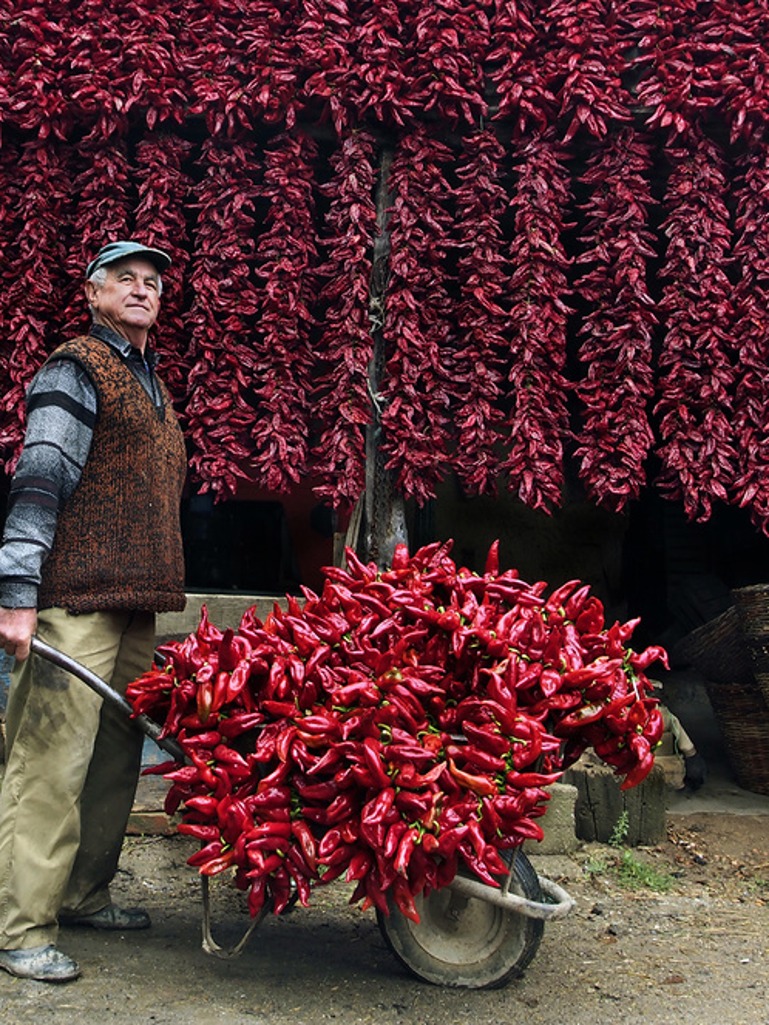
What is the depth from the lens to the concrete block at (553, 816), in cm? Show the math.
Edge pixels: (556, 782), (556, 854)
Real size across the line of sight ≈ 28.0 cm
Size in the image = 854 - 782 = 72 px
Focal length ≈ 1030 px
Depth = focal length · real size / size in the image = 1030 · 28.0 / 72 = 400.6 cm
